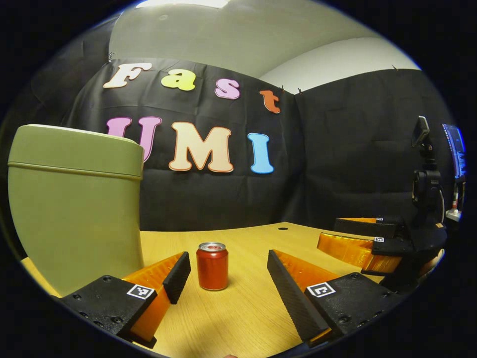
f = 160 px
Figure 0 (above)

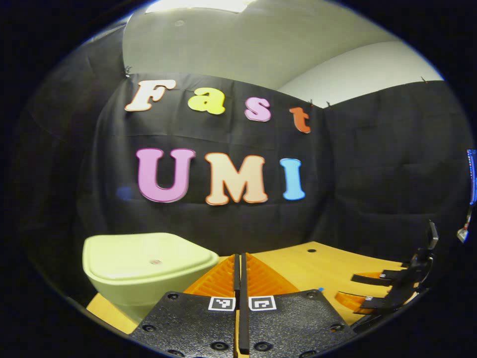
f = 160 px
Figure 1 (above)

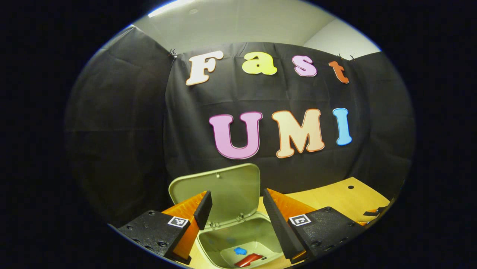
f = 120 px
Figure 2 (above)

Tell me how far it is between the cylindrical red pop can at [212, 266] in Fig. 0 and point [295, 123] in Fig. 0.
Straight line: 1.208 m.
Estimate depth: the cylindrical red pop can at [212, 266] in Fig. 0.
0.244 m, roughly.
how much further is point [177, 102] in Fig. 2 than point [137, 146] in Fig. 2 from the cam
0.240 m more distance.
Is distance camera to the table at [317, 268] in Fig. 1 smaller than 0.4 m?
no
